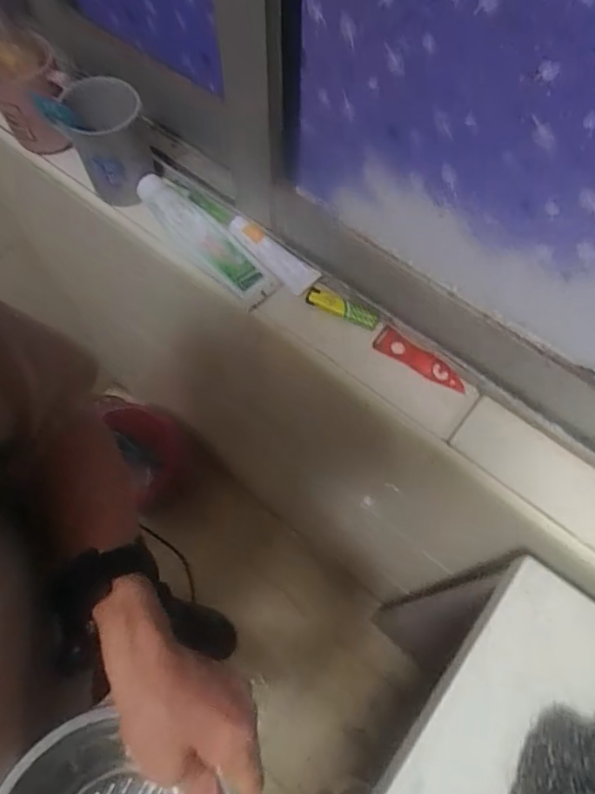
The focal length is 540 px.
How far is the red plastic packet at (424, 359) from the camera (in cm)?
55.8
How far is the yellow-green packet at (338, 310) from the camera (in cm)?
57.2
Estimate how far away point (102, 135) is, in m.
0.536
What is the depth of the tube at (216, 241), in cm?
59.3
